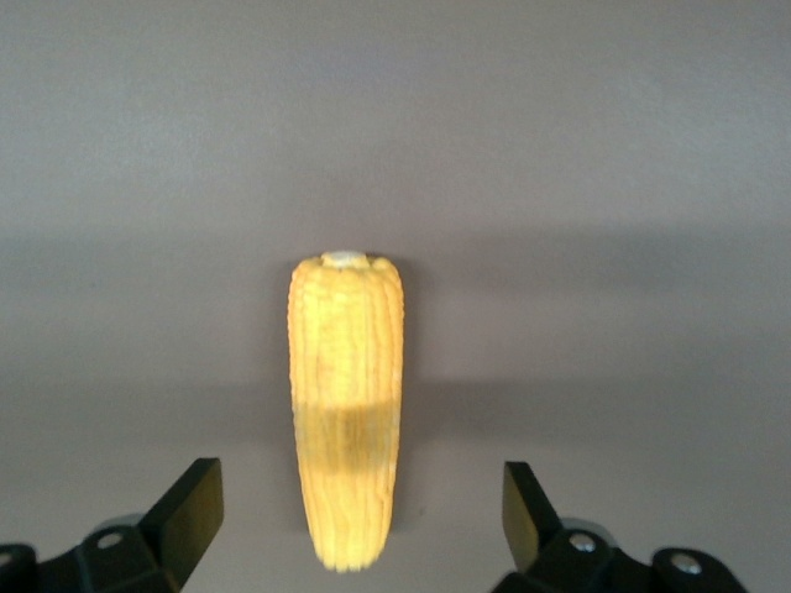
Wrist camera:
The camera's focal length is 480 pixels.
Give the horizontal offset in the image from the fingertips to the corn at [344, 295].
left 11 mm
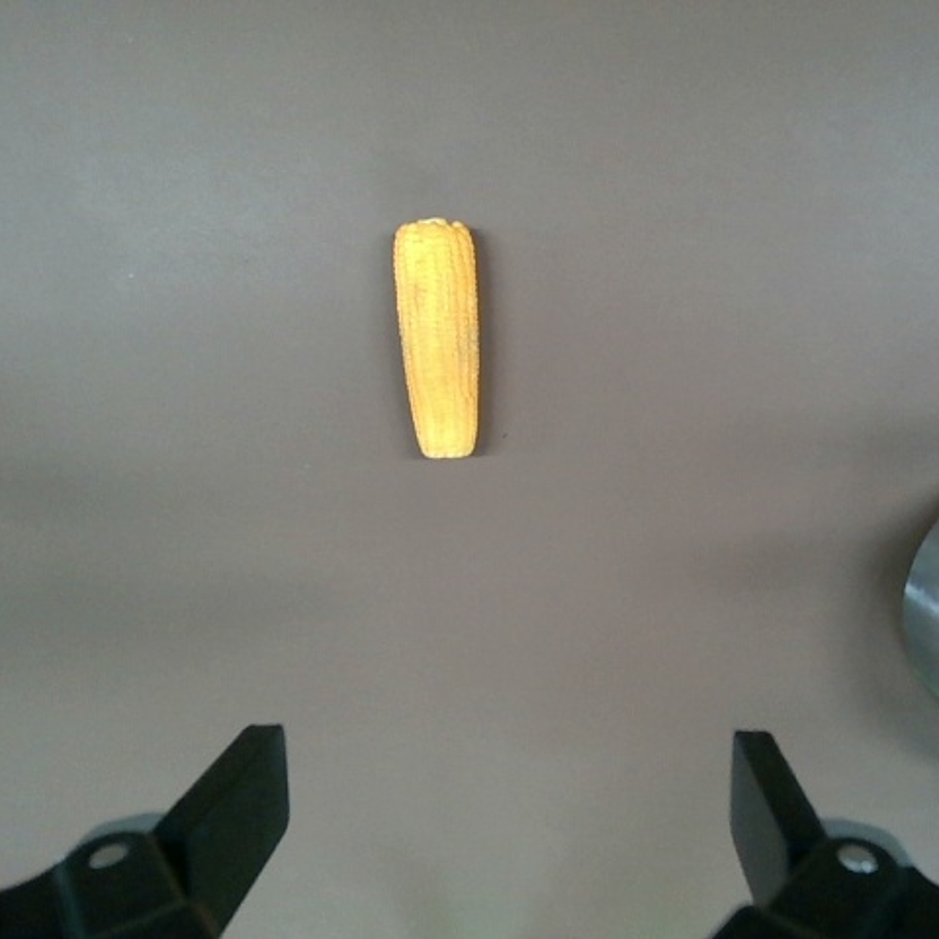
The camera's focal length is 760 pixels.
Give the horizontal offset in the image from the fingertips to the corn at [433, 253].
left 69 mm
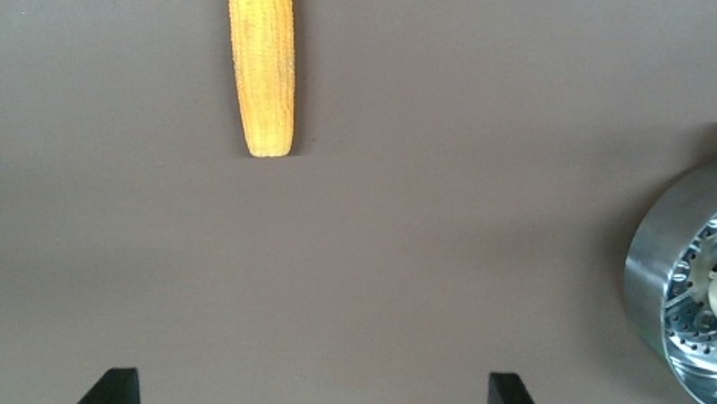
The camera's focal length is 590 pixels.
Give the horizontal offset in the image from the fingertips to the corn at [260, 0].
left 64 mm
